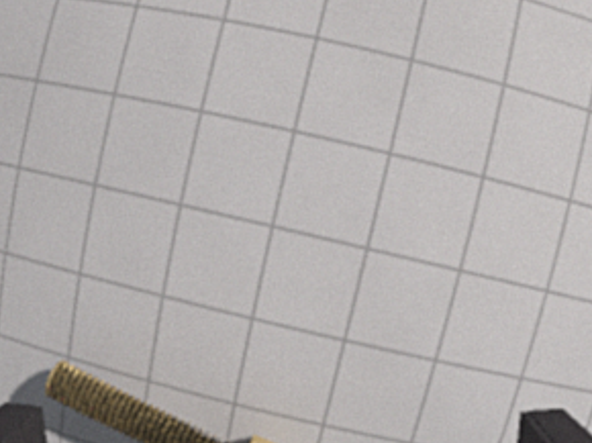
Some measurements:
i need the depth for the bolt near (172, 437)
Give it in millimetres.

Around 153 millimetres.

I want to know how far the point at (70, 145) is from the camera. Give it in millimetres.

Around 163 millimetres.

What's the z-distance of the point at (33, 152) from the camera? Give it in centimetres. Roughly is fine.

Around 16 centimetres.

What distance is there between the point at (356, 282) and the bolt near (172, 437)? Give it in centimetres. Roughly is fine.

Around 6 centimetres.

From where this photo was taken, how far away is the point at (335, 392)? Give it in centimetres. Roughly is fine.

Around 16 centimetres.

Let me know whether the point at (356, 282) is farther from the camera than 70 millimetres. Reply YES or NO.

YES.

